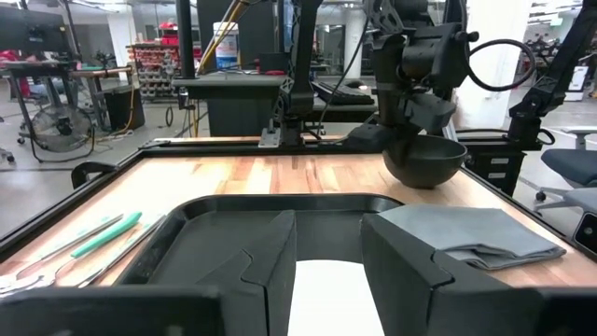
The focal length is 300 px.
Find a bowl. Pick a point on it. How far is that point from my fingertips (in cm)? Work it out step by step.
Where the fingertips would meet: pixel (329, 223), depth ≈ 11.0 cm
Bowl: pixel (423, 163), depth ≈ 49.6 cm
Ahead = object depth - fingertip depth = 49.6 - 11.0 = 38.6 cm
Right of the fingertips ≈ 19.2 cm
Down from the fingertips ≈ -3.0 cm
Total distance = √(ahead² + right² + down²) = √(38.6² + 19.2² + (-3.0)²) = 43.2 cm
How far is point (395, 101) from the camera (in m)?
0.45
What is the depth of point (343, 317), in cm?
28.8
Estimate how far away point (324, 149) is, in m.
0.74
